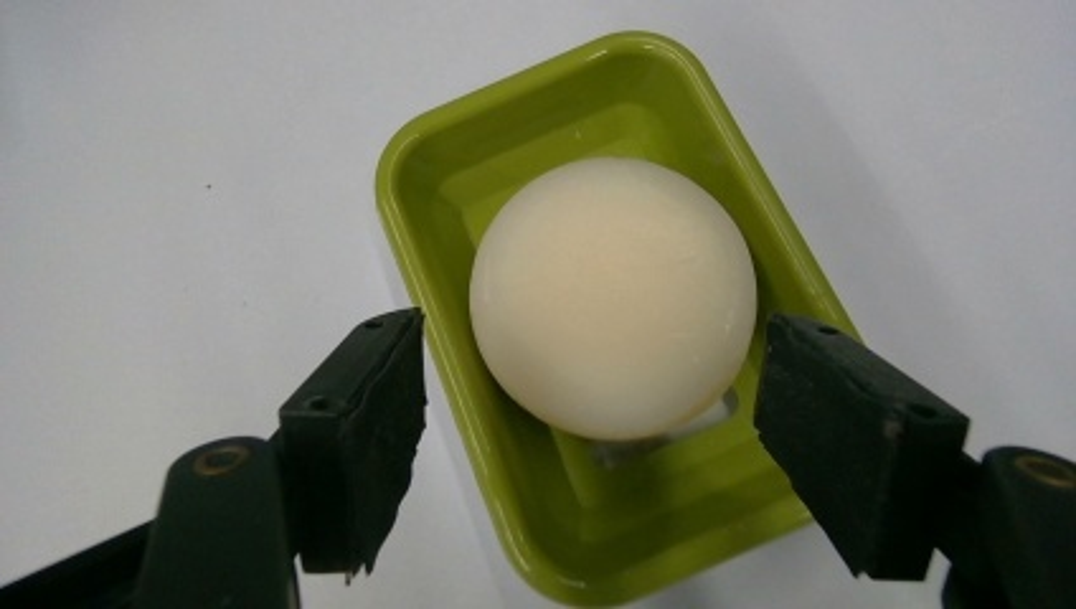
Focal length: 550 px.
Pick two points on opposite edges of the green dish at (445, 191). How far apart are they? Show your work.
Real size ≈ 12.8 cm
Opposite edges: (525, 72), (730, 555)
Size in the image = √((730 - 525)² + (555 - 72)²) = 525 px
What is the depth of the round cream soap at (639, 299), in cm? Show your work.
Real size ≈ 6.5 cm
Opposite edges: (470, 299), (757, 299)
Size in the image = 757 - 470 = 287 px
Depth = focal length × real size / size in the image = 550 × 6.5 / 287 = 12.5 cm
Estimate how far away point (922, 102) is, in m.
0.174
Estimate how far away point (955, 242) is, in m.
0.163
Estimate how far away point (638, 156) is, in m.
0.168
